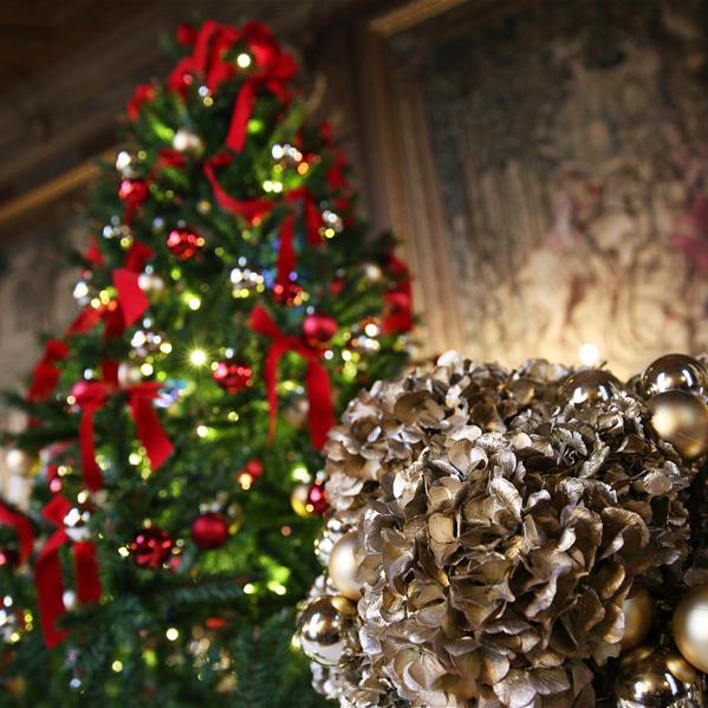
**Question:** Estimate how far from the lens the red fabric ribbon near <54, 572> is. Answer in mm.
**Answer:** Around 1930 millimeters.

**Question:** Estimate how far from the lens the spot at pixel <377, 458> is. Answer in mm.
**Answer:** Around 1301 millimeters.

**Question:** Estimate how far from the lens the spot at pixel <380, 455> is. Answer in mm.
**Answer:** Around 1301 millimeters.

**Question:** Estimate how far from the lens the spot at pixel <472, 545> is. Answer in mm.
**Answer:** Around 1066 millimeters.

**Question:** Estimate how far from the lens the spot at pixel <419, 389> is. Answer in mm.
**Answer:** Around 1345 millimeters.

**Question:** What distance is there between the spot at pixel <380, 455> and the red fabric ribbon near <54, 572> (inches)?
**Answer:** Around 38.7 inches, point to point.

